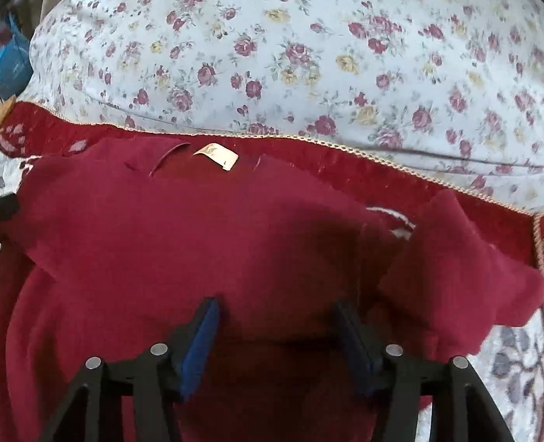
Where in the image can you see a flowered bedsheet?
(318,50)

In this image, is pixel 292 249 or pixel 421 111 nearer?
pixel 292 249

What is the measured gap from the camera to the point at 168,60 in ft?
0.825

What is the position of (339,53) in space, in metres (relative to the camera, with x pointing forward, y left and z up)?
(0.213, -0.075, 0.192)

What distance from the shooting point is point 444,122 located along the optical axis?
0.209 metres

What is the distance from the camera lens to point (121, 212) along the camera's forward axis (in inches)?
6.26

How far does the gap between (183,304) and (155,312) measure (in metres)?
0.018

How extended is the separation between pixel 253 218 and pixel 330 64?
20.1 centimetres

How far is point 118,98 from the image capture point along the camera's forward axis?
289 millimetres

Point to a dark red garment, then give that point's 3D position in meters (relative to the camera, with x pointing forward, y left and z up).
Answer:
(202, 236), at (0.148, 0.045, -0.010)

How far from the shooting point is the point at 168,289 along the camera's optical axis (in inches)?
4.88

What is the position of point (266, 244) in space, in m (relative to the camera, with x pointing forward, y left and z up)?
(0.145, 0.003, -0.015)

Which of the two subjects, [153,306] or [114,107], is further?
[114,107]

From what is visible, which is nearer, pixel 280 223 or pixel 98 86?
pixel 280 223

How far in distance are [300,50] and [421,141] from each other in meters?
0.173

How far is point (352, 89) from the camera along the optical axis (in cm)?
22.6

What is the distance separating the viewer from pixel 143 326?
0.109 metres

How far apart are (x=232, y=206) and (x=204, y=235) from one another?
32 mm

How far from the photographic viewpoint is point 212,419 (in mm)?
81
